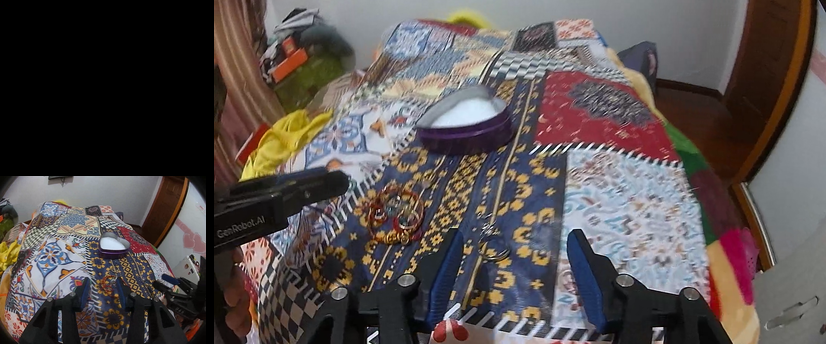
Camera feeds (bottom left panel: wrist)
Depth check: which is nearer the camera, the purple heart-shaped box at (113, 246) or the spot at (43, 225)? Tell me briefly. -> The purple heart-shaped box at (113, 246) is nearer.
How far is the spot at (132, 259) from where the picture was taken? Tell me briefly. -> About 0.223 m from the camera.
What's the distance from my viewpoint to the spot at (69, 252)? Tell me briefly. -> 0.196 m from the camera.
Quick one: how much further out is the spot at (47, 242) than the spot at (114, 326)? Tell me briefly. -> 0.084 m more distance.
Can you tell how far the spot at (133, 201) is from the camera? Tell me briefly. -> It's roughly 1.322 m from the lens.
